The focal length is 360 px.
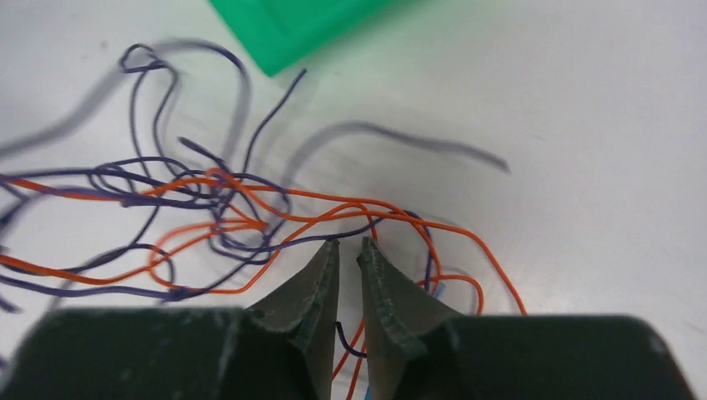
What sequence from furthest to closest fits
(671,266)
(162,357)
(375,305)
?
(671,266)
(375,305)
(162,357)

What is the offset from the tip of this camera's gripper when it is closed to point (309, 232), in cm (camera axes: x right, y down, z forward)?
(-1.7, -0.4, 1.0)

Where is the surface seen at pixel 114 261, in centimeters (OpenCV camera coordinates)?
(-11.8, 3.1, 17.9)

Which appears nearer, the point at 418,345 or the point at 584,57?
the point at 418,345

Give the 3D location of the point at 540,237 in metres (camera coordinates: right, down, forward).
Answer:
(0.074, 0.015, 0.140)

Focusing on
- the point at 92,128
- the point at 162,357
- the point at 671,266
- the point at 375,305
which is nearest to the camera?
the point at 162,357

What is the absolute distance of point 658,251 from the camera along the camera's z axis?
0.13 metres

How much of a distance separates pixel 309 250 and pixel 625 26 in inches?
6.17

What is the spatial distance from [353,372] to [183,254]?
96mm

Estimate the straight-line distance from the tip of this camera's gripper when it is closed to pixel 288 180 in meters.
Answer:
0.04

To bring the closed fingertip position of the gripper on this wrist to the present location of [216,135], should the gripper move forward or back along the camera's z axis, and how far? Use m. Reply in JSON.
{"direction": "forward", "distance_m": 0.024}

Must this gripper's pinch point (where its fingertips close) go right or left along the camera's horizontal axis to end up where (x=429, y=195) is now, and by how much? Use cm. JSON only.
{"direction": "right", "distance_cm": 3.4}

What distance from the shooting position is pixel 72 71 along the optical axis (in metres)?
0.19

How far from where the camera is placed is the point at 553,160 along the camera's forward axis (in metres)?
0.14

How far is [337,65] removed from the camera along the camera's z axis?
0.16 metres

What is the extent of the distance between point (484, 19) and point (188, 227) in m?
0.16

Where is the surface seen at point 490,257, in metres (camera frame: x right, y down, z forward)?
(0.056, 0.023, 0.143)

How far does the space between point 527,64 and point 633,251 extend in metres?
0.08

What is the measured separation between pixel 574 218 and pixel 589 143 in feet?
0.10

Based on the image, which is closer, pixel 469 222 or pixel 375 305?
pixel 375 305

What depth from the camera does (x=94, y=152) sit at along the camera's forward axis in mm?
187

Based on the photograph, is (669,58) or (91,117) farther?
(91,117)

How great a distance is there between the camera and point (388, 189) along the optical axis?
0.15m

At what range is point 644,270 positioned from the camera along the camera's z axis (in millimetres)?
132

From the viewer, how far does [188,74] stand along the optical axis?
179mm

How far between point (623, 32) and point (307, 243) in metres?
0.15

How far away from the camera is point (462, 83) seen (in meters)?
0.15
